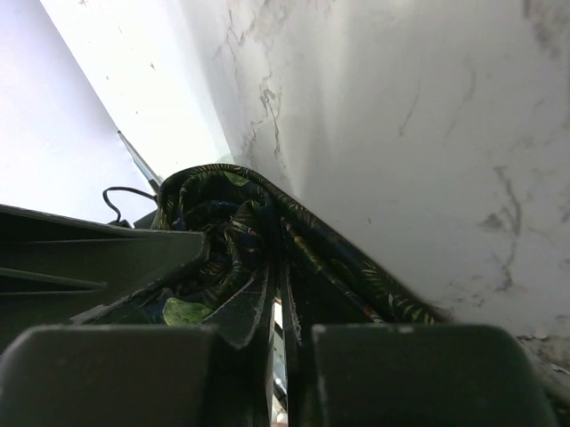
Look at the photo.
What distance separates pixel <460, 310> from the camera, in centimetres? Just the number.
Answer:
7.2
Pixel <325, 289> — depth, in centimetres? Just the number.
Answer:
10.1
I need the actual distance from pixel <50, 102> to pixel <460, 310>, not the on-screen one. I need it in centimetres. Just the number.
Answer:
78.5
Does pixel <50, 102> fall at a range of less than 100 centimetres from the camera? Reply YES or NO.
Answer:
YES
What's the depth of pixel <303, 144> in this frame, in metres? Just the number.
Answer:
0.089
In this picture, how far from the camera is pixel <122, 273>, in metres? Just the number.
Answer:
0.114
